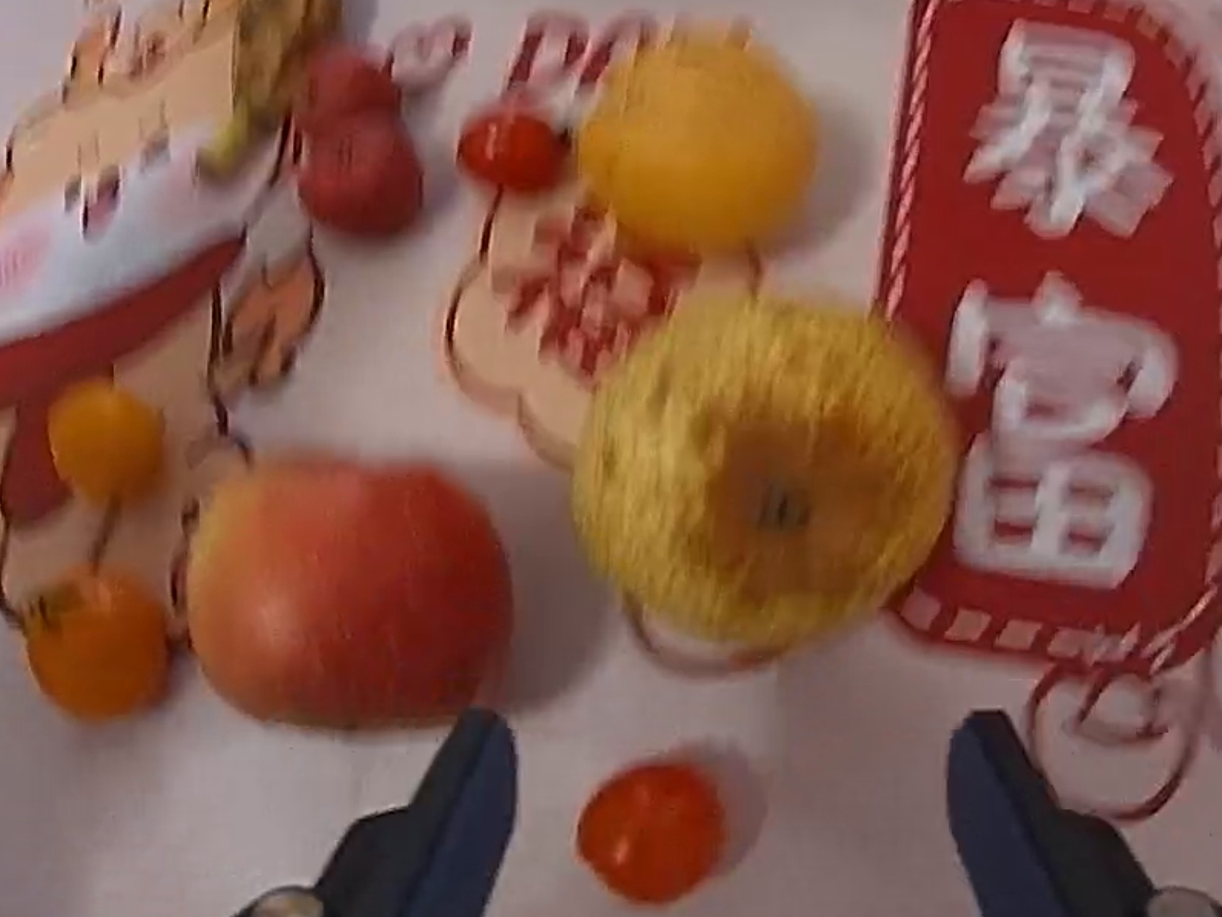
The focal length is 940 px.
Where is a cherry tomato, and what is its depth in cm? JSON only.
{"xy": [654, 831], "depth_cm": 17.1}
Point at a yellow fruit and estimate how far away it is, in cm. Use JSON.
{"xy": [697, 137], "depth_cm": 18.8}
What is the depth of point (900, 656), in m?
0.199
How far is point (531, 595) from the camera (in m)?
0.211
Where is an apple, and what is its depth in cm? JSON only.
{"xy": [347, 595], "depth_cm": 15.3}
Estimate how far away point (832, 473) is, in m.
0.159
